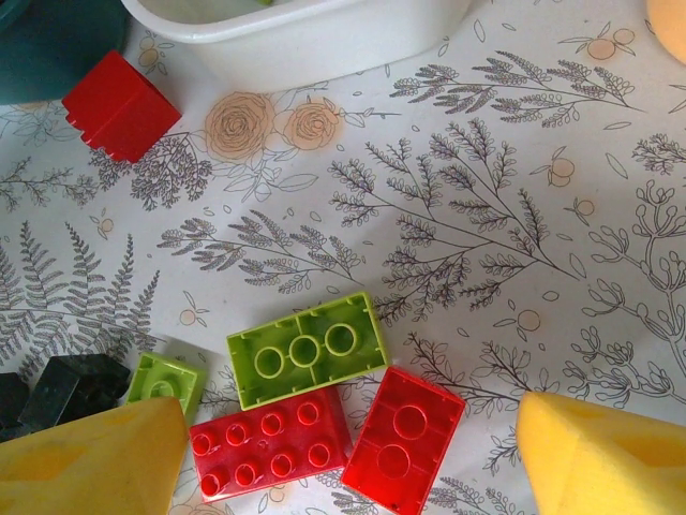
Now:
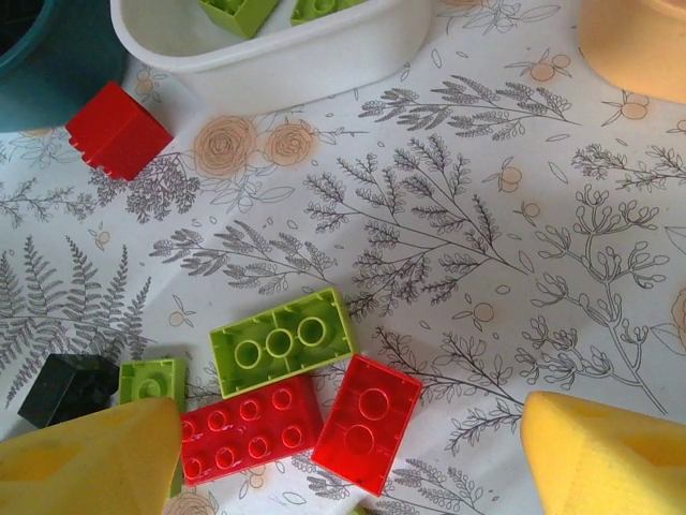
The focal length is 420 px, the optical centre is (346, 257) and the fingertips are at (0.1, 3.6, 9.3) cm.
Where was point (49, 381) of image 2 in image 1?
[52, 386]
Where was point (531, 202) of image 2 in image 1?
[584, 198]
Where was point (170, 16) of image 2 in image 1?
out of view
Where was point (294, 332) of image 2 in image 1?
[321, 339]
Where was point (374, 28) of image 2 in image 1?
out of view
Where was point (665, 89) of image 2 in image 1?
out of view
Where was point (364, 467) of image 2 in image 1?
[400, 491]
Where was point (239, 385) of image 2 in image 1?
[260, 396]
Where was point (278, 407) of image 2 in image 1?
[303, 421]
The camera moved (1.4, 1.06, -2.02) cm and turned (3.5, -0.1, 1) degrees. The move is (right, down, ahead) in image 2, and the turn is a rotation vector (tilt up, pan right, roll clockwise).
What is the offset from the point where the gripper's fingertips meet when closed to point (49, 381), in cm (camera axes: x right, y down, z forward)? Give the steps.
In image 1: (52, 386)
Lens distortion: small
Corrected for the turn = (52, 386) rotated by (-3.5, 0.1, -1) degrees = (49, 420)
Shift in y = 420 - 381 = 39 px
Pixels from centre = 420 - 257 = 163 px
Depth = (focal length × move down - pixels from centre × move ahead) / shift = (420 × 1.06 - 163 × (-2.02)) / 39 = (445.2 - (-329.26)) / 39 = 774.46 / 39 = 19.9 cm
Right of the camera ≈ -14.3 cm
Down from the camera ≈ 5.9 cm
Offset = (right, down, depth) - fingertips = (-14.3, 5.9, 19.9) - (0.1, 3.6, 9.3) = (-14.4, 2.3, 10.6) cm
Would the fingertips close on that exact spot? no
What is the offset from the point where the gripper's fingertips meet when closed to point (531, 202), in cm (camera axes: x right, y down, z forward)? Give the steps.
In image 1: (584, 198)
Lens distortion: small
Corrected for the turn = (584, 198) rotated by (-3.5, 0.1, -1) degrees = (582, 220)
Shift in x = 582 - 531 = 51 px
Pixels from centre = 582 - 346 = 236 px
Depth = (focal length × move right - pixels from centre × move ahead) / shift = (420 × 1.4 - 236 × (-2.02)) / 51 = (588 - (-476.72)) / 51 = 1064.72 / 51 = 20.9 cm
Right of the camera = (x - centre x) × depth / focal length = (531 - 346) × 20.9 / 420 = 9.2 cm
Down from the camera = (y - centre y) × depth / focal length = (202 - 257) × 20.9 / 420 = -2.7 cm
Offset = (right, down, depth) - fingertips = (9.2, -2.7, 20.9) - (0.1, 3.6, 9.3) = (9.1, -6.3, 11.6) cm
Would the fingertips close on that exact spot? no
